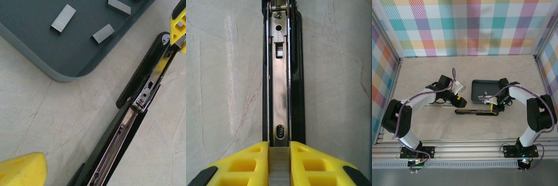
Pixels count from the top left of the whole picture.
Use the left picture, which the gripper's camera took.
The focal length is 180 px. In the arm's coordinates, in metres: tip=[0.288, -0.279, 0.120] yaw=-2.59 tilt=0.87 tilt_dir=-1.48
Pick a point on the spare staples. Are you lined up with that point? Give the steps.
Spare staples: pixel (63, 18)
Going straight down, the gripper lands at: (68, 156)
Gap right in the image ≈ -0.021 m
Gap up in the image ≈ 0.142 m
Image right, in the arm's axes = (cos(yaw), sin(yaw)) = (cos(-2.59), sin(-2.59)) = (-0.852, -0.524)
Image up, in the arm's axes = (-sin(yaw), cos(yaw)) = (0.524, -0.852)
Move = gap right × image right + gap up × image up = -0.021 × (-0.852, -0.524) + 0.142 × (0.524, -0.852) = (0.092, -0.110) m
New position = tip + move = (0.288, -0.279) + (0.092, -0.110) = (0.380, -0.389) m
Length of the move = √(0.092² + (-0.110)²) = 0.143 m
Lined up (within 0.02 m)? 0.143 ≥ 0.02, so no
